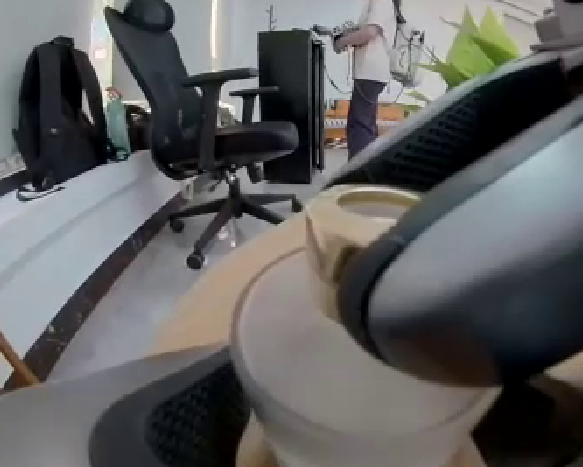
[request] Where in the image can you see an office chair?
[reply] (252, 139)
